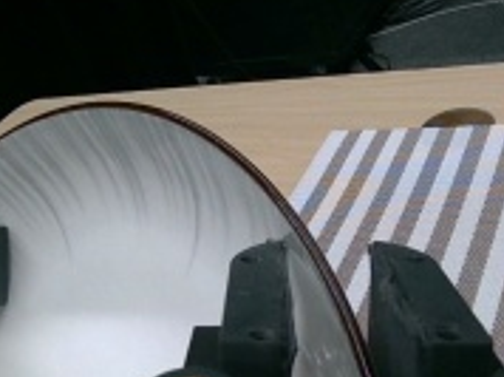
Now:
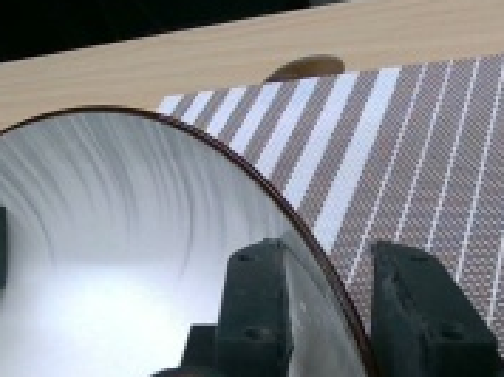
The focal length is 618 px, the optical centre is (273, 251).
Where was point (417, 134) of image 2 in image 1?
out of view
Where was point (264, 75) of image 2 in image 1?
[421, 120]
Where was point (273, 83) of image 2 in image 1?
[431, 128]
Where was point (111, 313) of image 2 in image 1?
hidden
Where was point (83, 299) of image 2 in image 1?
hidden
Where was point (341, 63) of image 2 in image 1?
[490, 117]
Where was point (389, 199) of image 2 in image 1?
out of view
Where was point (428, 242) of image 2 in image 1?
out of view
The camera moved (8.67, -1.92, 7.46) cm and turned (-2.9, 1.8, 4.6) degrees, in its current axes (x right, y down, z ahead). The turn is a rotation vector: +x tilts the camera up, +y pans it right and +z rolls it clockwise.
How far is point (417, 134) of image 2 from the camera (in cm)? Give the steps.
In image 1: out of view, so can't triangulate
Estimated depth ≈ 26.9 cm
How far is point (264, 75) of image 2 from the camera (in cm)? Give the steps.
In image 1: (421, 120)
Lens distortion: small
Without the rotation = (421, 120) rotated by (2.9, -1.8, -4.6) degrees = (390, 77)
Disparity in x = 390 - 264 = 126 px
Pixels from centre = 390 - 273 = 117 px
Depth = (focal length · move right - pixels from centre · move ahead) / disparity = (618 · 8.67 - 117 · 7.46) / 126 = (5358.06 - 872.82) / 126 = 4485.24 / 126 = 35.6 cm
